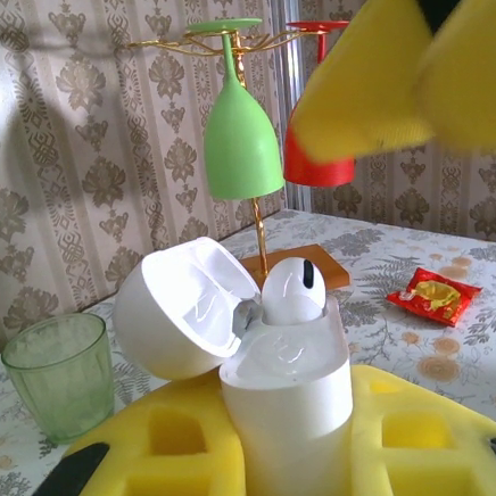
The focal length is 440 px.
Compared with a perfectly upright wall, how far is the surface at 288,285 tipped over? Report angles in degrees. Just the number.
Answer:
79
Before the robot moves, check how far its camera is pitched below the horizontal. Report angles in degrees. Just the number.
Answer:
23
